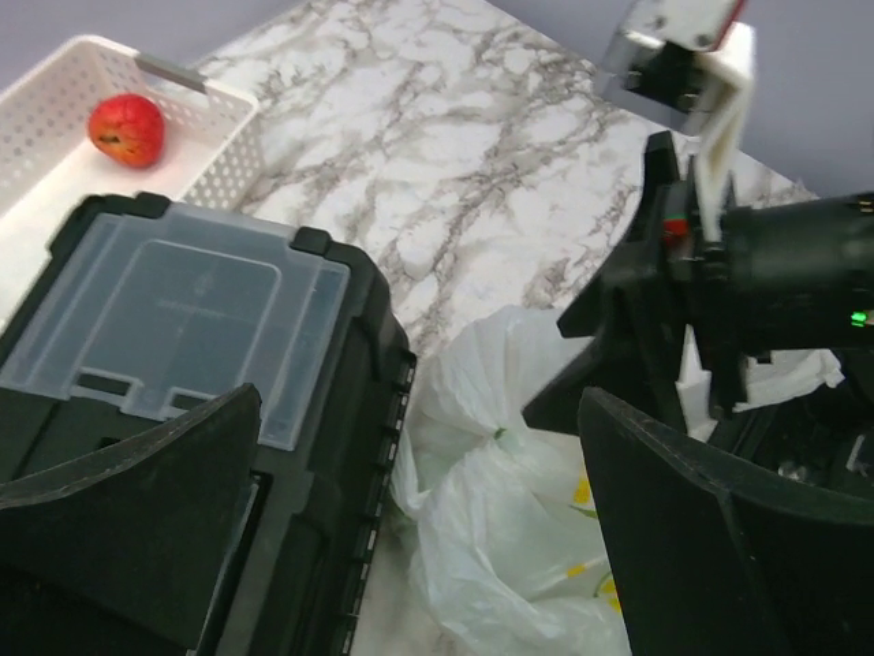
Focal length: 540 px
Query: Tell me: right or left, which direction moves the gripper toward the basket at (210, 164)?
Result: Left
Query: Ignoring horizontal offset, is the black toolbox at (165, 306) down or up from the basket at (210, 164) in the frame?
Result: Down
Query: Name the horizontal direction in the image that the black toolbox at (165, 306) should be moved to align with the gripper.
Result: Right
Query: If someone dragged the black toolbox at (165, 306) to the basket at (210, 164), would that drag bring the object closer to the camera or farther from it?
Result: Farther
